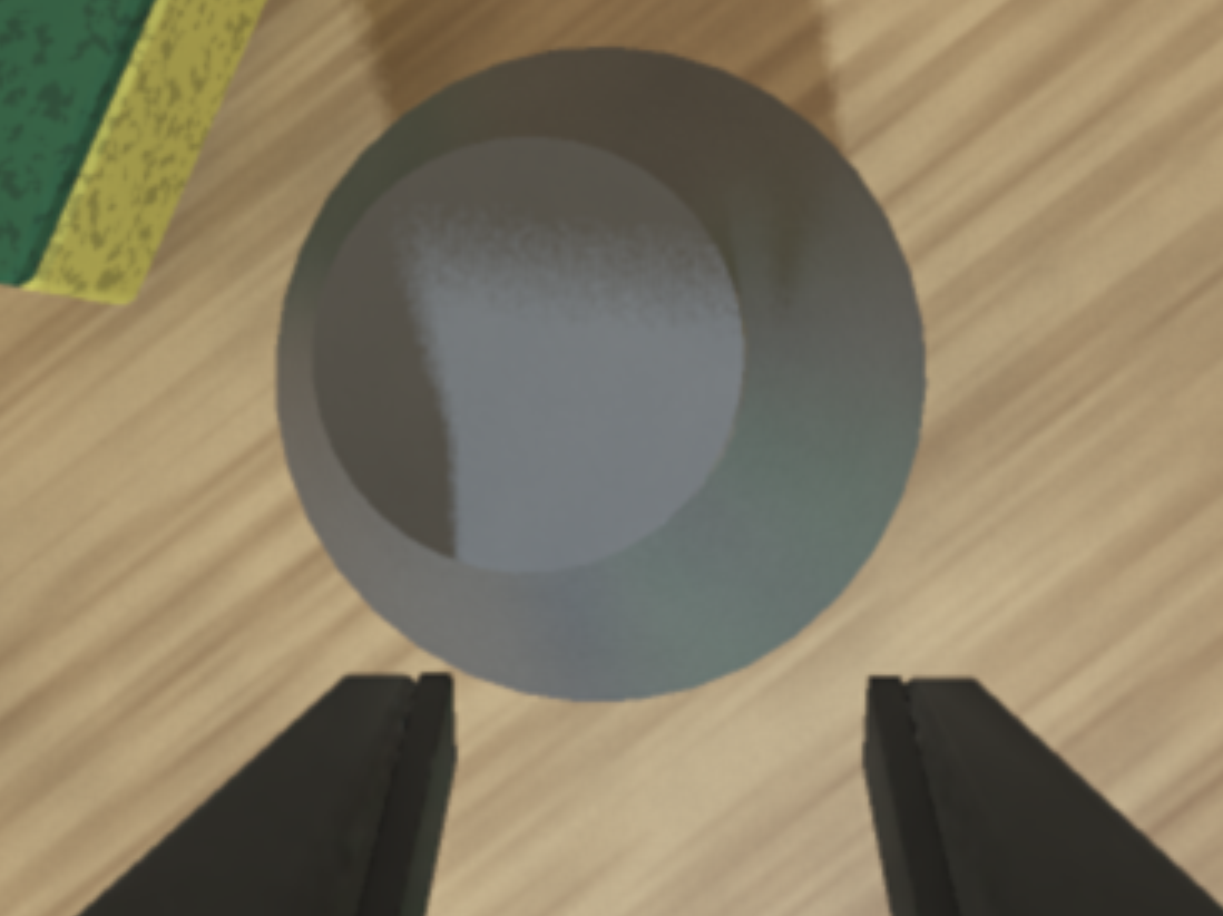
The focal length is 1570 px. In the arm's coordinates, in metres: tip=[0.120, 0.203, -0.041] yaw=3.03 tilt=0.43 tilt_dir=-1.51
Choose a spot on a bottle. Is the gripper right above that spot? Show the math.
Bottle: pixel (599, 376)
Where the gripper would land: (699, 626)
Offset right in the picture ~ -0.005 m
Offset up in the picture ~ 0.021 m
Picture right, in the arm's axes = (cos(yaw), sin(yaw)) = (cos(3.03), sin(3.03)) = (-0.994, 0.111)
Picture up, in the arm's axes = (-sin(yaw), cos(yaw)) = (-0.111, -0.994)
Move = offset right * picture right + offset up * picture up = -0.005 * (-0.994, 0.111) + 0.021 * (-0.111, -0.994) = (0.003, -0.021) m
Target = tip + move = (0.120, 0.203) + (0.003, -0.021) = (0.123, 0.182) m
Distance to move = sqrt(0.003**2 + (-0.021)**2) = 0.021 m
Lined up (within 0.02 m)? 0.021 >= 0.02, so no
